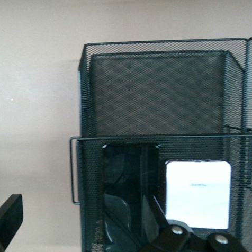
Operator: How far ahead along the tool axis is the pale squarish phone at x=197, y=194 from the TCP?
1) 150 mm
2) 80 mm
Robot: 2
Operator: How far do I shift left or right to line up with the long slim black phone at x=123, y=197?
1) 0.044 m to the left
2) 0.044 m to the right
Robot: 2
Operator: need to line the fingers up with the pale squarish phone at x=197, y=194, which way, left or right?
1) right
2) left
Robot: 1
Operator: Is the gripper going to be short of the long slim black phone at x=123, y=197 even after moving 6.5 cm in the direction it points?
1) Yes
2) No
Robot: 1
